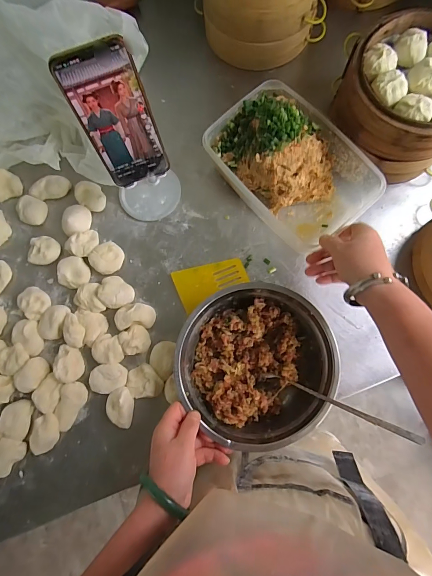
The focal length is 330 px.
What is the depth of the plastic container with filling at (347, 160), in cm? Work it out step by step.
Opposite edges: (233, 105), (351, 224)
True span across the line of sight ≈ 24.0 cm
Span in the image = √((351 - 233)² + (224 - 105)²) = 168 px
Distance from the camera = focal length × true span / span in the image = 330 × 24.0 / 168 = 47.1 cm
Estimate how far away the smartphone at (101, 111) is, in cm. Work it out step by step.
Opposite edges: (83, 44), (135, 184)
True span across the line of sight ≈ 16.7 cm
Span in the image = √((135 - 83)² + (184 - 44)²) = 149 px
Distance from the camera = focal length × true span / span in the image = 330 × 16.7 / 149 = 37.0 cm
